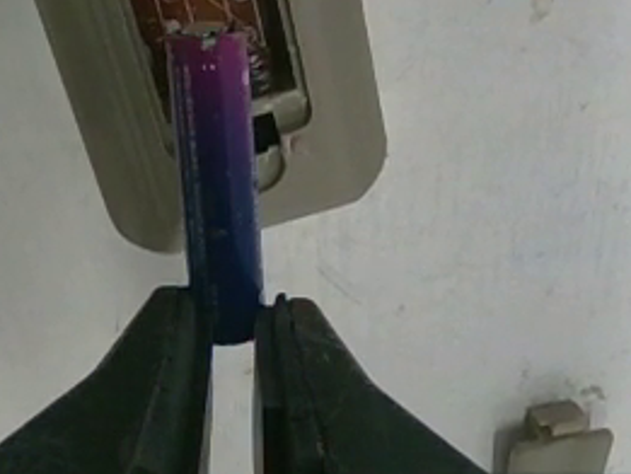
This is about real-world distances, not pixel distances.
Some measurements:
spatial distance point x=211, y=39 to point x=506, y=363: 0.136 m.
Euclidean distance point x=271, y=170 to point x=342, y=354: 0.062 m.
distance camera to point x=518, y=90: 0.200 m.
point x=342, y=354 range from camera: 0.117 m.
